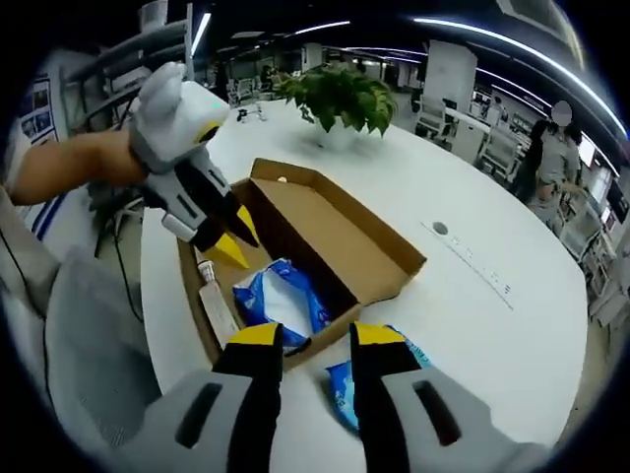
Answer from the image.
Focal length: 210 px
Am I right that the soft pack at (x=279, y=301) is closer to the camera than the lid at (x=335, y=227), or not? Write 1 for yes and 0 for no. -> 1
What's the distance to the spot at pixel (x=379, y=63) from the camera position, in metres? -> Roughly 4.149 metres.
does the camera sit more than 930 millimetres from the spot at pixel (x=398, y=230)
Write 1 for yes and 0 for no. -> 0
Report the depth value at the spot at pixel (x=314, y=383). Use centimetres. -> Estimated at 20.3 centimetres.
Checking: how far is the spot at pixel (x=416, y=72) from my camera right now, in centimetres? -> The camera is 375.1 centimetres from the spot at pixel (x=416, y=72).
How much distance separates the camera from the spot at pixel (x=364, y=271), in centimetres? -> I'd estimate 25.4 centimetres.
